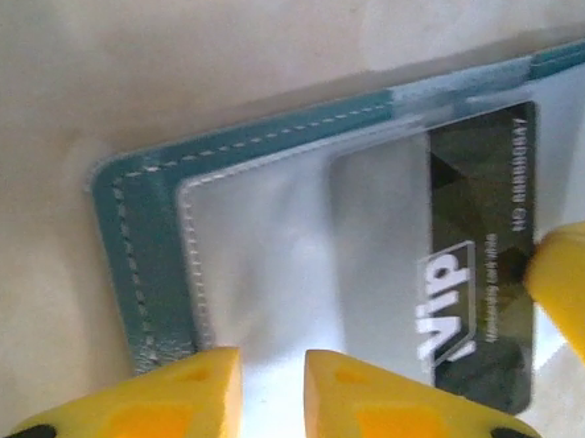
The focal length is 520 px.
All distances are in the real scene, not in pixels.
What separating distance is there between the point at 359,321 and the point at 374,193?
2.9 centimetres

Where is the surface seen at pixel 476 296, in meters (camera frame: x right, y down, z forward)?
(0.046, 0.019, 0.133)

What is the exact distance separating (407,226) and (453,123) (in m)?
0.024

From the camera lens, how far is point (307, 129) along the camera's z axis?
9.4 centimetres

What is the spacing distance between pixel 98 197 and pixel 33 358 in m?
0.027

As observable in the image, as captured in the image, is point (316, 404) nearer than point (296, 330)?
Yes

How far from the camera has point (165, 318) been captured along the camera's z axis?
0.090 meters

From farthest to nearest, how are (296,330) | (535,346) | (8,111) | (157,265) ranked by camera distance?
(535,346)
(296,330)
(157,265)
(8,111)

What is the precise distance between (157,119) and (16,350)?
0.041 m

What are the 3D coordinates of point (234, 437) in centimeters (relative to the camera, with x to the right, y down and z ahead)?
(-0.9, 3.4, 8.4)

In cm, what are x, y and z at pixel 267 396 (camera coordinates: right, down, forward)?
(-0.5, 3.7, 11.0)

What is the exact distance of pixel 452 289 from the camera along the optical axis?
128 millimetres

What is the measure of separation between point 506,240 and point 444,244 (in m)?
0.021

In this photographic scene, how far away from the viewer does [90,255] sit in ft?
0.260

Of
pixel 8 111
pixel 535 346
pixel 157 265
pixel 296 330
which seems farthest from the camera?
pixel 535 346

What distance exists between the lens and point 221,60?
8.1 centimetres

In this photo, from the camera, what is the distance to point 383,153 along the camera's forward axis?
0.104 m

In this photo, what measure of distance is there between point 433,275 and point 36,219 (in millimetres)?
87

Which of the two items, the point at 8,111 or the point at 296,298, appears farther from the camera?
the point at 296,298

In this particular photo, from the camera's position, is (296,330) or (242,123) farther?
(296,330)

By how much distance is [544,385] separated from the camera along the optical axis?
20.6cm

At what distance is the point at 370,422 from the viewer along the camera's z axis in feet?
0.240

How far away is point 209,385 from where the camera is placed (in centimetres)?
7.6
